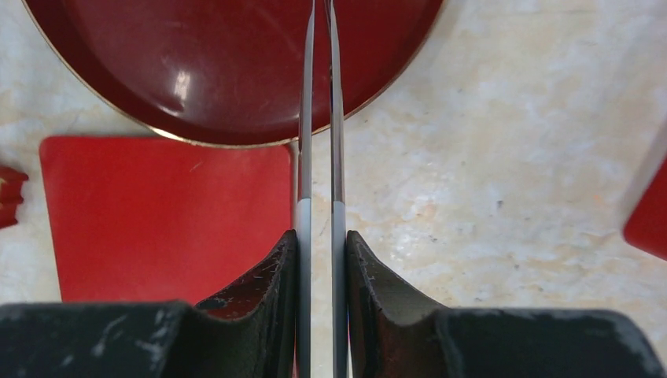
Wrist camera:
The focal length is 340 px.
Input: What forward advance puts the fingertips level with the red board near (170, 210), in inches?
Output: 3.3 inches
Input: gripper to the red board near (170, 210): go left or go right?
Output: left
